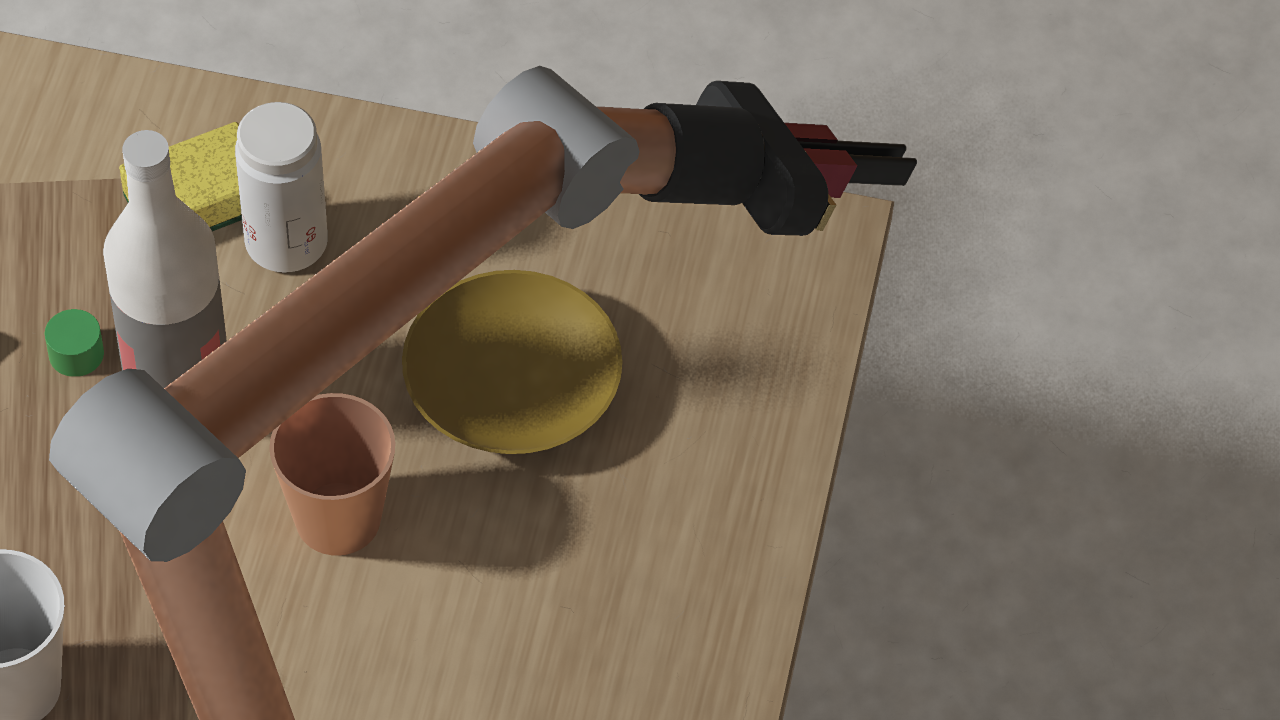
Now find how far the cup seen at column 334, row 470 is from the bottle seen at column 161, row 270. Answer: 0.7 ft
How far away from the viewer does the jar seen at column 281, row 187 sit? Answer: 8.6 ft
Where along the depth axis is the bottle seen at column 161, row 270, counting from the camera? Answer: 8.1 ft
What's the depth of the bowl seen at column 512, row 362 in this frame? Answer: 8.8 ft
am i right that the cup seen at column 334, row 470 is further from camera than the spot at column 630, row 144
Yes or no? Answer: Yes
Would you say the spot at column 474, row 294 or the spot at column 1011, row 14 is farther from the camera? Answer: The spot at column 1011, row 14
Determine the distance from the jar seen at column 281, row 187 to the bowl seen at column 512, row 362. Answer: 0.7 ft
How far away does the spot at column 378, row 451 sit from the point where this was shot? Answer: 8.4 ft
